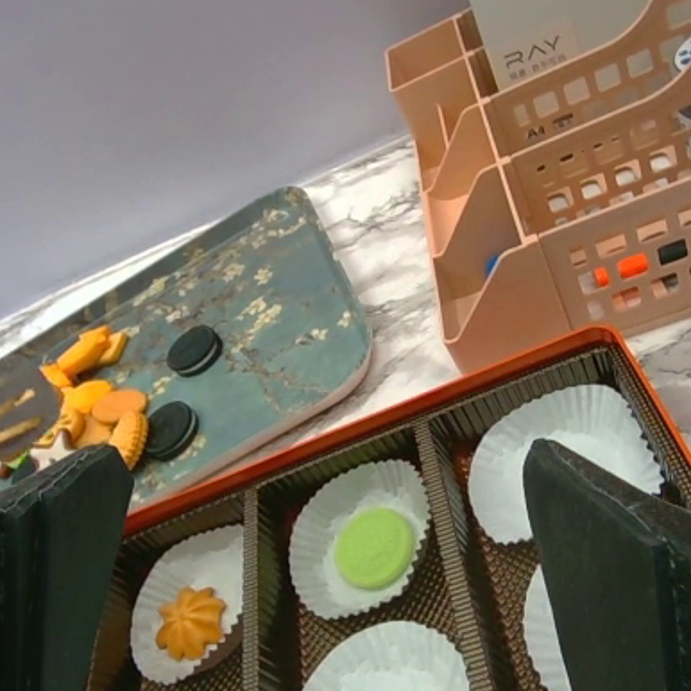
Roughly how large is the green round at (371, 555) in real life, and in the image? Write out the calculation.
Actual size: about 4.4 cm
Edges: (356, 586), (393, 511)
Apparent size = sqrt((393 - 356)^2 + (586 - 511)^2) = 84 px
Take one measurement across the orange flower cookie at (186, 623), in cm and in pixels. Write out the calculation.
Actual size: about 3.4 cm
Edges: (162, 622), (220, 625)
Apparent size = sqrt((220 - 162)^2 + (625 - 622)^2) = 58 px
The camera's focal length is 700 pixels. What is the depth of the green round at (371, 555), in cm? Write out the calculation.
Distance from the camera = focal length * actual size / apparent size = 700 * 4.4 / 84 = 36.7 cm
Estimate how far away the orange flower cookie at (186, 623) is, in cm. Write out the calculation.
Distance from the camera = focal length * actual size / apparent size = 700 * 3.4 / 58 = 41.0 cm
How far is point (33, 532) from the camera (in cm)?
10.7
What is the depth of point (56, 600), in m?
0.115
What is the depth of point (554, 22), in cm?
47.3
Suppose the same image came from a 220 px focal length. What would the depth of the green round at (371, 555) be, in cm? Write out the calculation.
Distance from the camera = focal length * actual size / apparent size = 220 * 4.4 / 84 = 11.5 cm
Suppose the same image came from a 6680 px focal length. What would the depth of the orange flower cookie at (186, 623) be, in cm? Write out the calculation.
Distance from the camera = focal length * actual size / apparent size = 6680 * 3.4 / 58 = 391.6 cm
